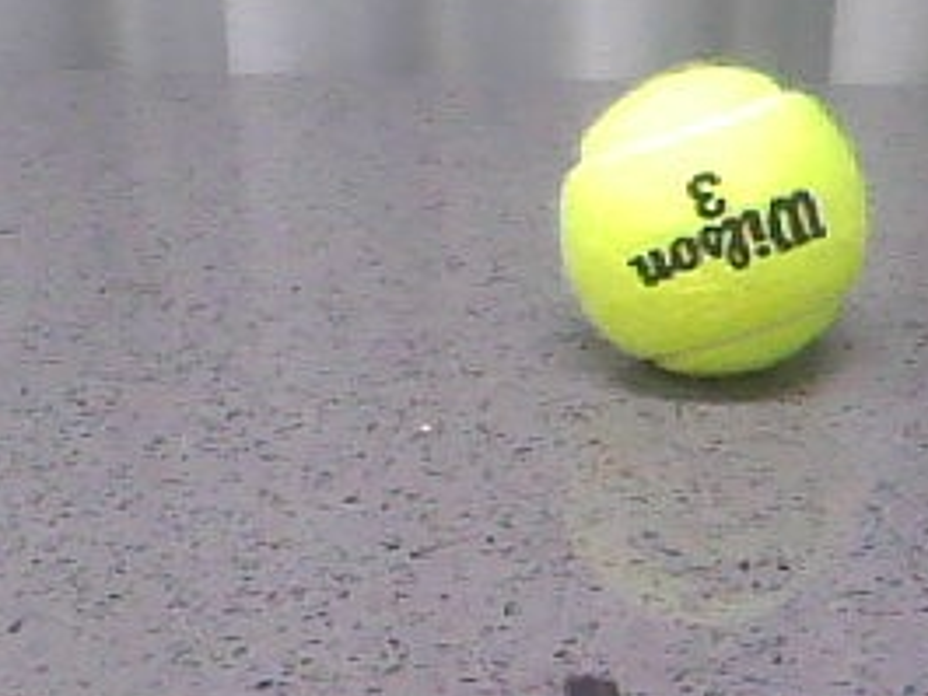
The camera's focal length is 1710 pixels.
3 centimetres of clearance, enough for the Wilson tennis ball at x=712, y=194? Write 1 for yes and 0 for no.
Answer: 0
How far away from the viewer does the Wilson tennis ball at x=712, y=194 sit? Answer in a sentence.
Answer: The camera sees the Wilson tennis ball at x=712, y=194 at a depth of 35.2 centimetres.
